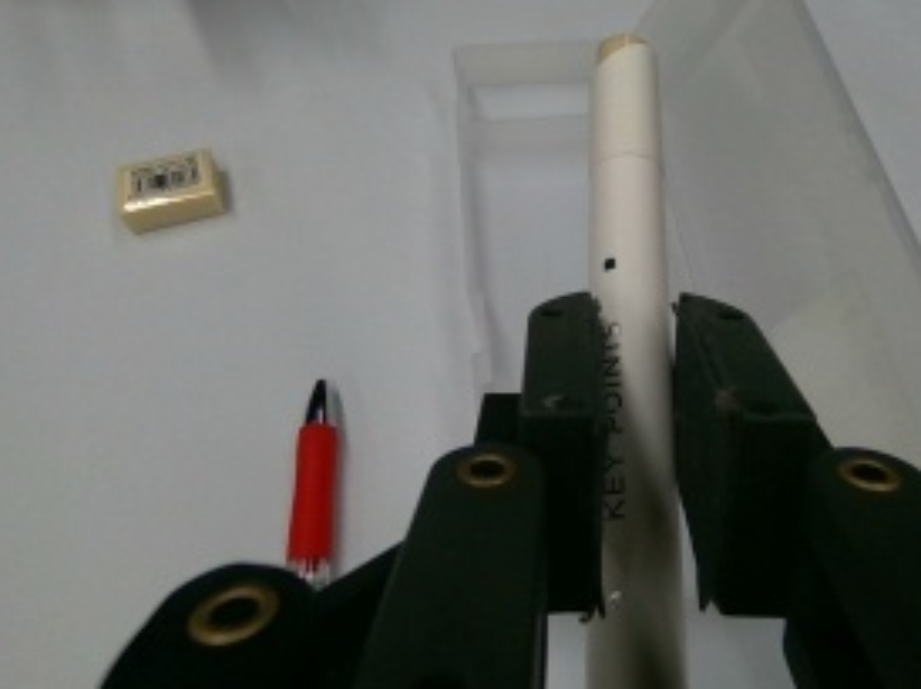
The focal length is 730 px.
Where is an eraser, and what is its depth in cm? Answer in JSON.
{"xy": [166, 189], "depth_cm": 25.5}
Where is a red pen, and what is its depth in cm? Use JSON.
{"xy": [317, 458], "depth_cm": 21.0}
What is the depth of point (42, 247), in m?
0.256
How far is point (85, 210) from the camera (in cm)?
26.5
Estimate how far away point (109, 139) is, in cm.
28.3
